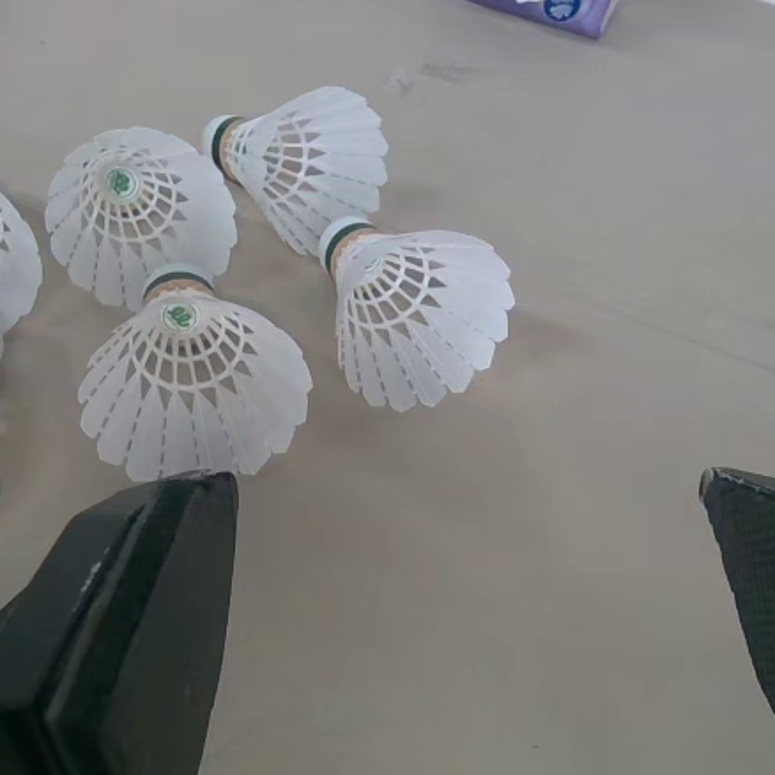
<question>How wide should I open the fingers to get around the shuttlecock near (140, 204) (cm)? Digits only.</question>
<answer>6.4</answer>
<question>depth of the shuttlecock near (140, 204)
I need it in cm. Digits only.</question>
<answer>24.4</answer>
